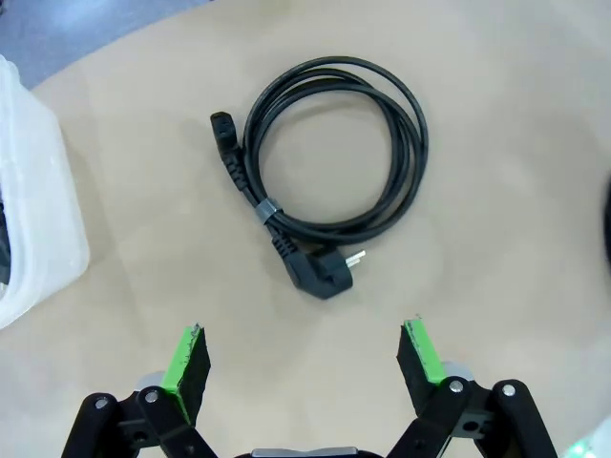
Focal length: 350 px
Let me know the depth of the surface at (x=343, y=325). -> 27.2 cm
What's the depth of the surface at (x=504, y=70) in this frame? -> 28.6 cm
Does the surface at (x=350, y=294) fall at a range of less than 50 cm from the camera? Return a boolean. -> true
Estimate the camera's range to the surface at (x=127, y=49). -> 27.6 cm
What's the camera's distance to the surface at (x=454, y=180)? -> 27.9 cm
